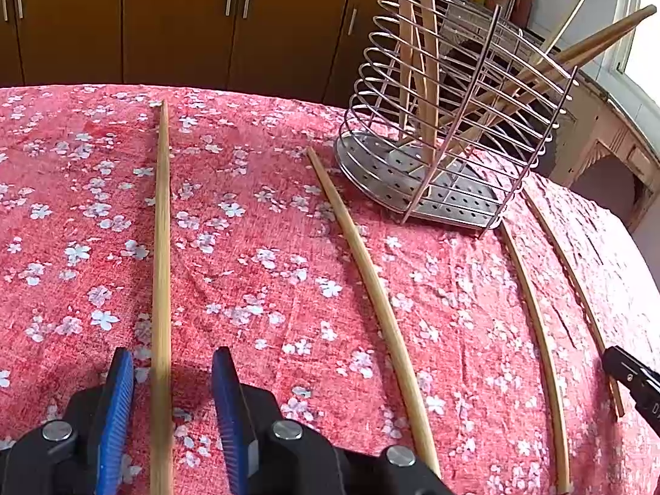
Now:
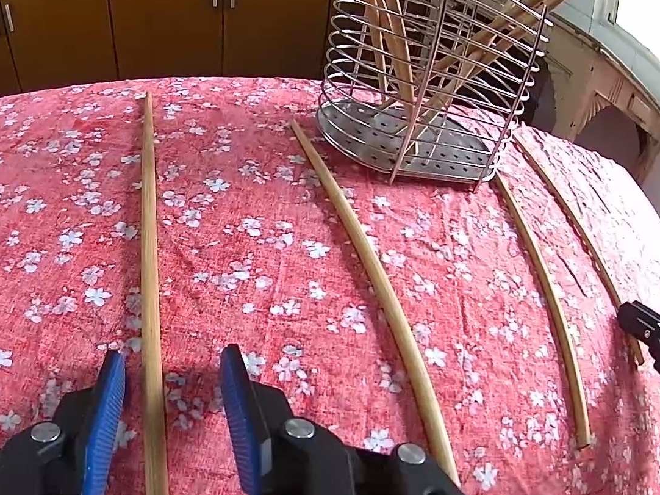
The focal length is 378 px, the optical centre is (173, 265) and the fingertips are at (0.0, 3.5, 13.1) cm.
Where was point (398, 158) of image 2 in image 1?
[412, 199]
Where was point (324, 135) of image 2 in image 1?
[341, 167]
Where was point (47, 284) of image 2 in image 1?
[51, 300]
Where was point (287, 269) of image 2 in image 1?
[300, 306]
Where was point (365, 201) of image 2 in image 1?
[377, 240]
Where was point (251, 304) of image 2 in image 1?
[264, 340]
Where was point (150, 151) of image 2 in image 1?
[165, 165]
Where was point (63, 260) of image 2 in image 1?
[69, 276]
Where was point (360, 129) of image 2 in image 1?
[376, 164]
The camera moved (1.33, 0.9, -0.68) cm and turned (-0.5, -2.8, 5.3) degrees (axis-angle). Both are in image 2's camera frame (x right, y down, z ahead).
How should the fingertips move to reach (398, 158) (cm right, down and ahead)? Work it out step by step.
Same point in image 1: (412, 199)
Lens distortion: too large to triangulate
Depth by eye ≈ 17.6 cm
Right of the camera ≈ 12.4 cm
Down from the camera ≈ -5.9 cm
From the fingertips = (right, down, depth) - fingertips = (12.4, -5.9, 17.6) - (0.0, 3.5, 13.1) = (12.4, -9.4, 4.5) cm
Is that point where the fingertips would close? no
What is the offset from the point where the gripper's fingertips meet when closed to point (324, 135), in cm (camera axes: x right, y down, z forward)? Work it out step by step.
Same point in image 1: (341, 167)
Lens distortion: noticeable, but triangulation still works here
With the camera's turn undone = (341, 167) rotated by (0.5, 2.8, -5.3) degrees = (354, 145)
Parallax in x = 354 - 324 = 30 px
Pixels from centre = 354 - 173 = 181 px
Depth = (focal length * move right - pixels from centre * move ahead) / parallax = (378 * 1.33 - 181 * (-0.68)) / 30 = (502.74 - (-123.08)) / 30 = 625.82 / 30 = 20.9 cm
Right of the camera ≈ 9.3 cm
Down from the camera ≈ -8.0 cm
From the fingertips = (right, down, depth) - fingertips = (9.3, -8.0, 20.9) - (0.0, 3.5, 13.1) = (9.3, -11.5, 7.8) cm
Is that point where the fingertips would close? no
